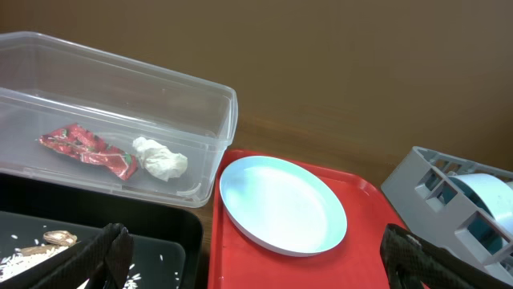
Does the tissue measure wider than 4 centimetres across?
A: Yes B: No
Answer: A
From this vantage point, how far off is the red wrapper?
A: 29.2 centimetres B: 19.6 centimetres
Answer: A
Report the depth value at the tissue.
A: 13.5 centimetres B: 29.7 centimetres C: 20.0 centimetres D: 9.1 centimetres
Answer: B
